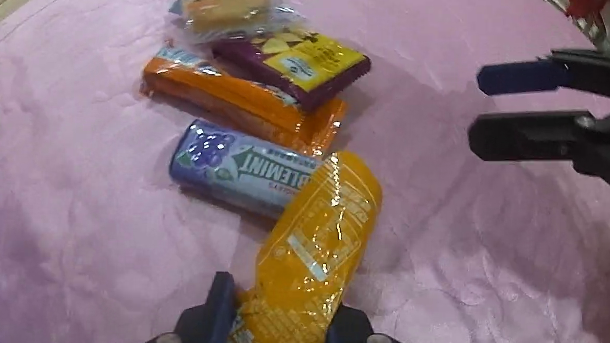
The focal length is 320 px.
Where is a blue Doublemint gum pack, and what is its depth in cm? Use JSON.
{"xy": [230, 166], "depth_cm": 12.6}
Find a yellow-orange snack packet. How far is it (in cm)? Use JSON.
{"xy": [308, 265], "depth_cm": 9.9}
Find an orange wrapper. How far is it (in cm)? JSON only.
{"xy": [234, 98], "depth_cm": 14.4}
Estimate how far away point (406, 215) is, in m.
0.145
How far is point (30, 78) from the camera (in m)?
0.171
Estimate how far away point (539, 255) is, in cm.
13.9
